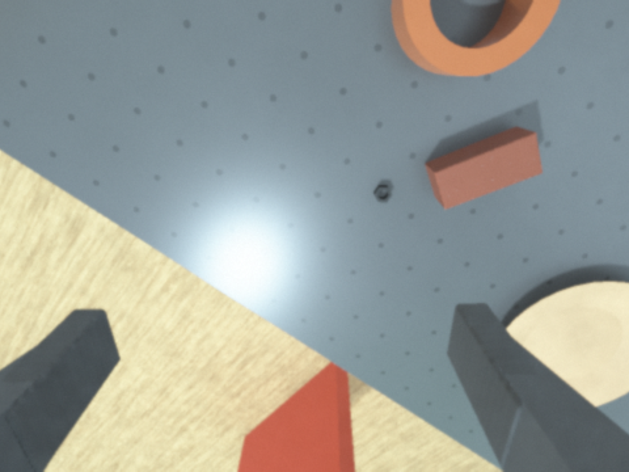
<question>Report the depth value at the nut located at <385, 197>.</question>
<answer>Around 361 mm.</answer>
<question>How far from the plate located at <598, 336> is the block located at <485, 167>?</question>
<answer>Around 302 mm.</answer>
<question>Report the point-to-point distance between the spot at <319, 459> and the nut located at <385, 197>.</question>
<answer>Around 1281 mm.</answer>
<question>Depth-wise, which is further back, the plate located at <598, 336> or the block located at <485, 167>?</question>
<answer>The plate.</answer>
